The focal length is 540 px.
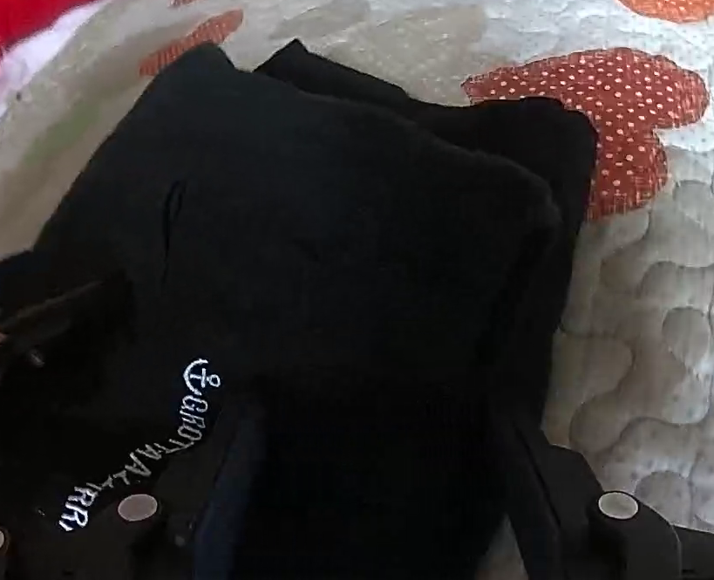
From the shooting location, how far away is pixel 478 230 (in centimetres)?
12.8

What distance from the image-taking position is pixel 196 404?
0.408 feet

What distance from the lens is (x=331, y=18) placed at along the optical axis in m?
0.29

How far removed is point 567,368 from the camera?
0.417 ft

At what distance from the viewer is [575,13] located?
198 mm

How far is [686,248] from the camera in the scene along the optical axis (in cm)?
13.0

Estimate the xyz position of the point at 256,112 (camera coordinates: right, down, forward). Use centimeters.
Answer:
(-3.2, -5.6, 16.2)

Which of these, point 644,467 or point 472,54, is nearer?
point 644,467

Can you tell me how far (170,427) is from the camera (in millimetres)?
121

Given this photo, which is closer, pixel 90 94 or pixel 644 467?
pixel 644 467

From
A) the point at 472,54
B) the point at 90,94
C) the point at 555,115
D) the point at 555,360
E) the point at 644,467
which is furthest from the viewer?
the point at 90,94

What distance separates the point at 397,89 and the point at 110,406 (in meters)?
0.15

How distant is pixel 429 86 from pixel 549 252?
110mm

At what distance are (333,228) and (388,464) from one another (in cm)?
6.0

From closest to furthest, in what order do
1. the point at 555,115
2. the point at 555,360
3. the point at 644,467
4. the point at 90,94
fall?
the point at 644,467 < the point at 555,360 < the point at 555,115 < the point at 90,94

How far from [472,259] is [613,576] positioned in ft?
0.26

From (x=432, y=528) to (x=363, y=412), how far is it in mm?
30

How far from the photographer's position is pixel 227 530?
0.08 metres

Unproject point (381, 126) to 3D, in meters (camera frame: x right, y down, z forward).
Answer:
(0.007, -0.047, 0.148)

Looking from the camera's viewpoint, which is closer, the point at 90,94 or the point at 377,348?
the point at 377,348

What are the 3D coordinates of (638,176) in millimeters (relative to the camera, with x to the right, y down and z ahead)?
(86, -34, 146)

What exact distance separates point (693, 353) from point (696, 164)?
64 mm

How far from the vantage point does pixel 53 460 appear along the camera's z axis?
11.8 centimetres
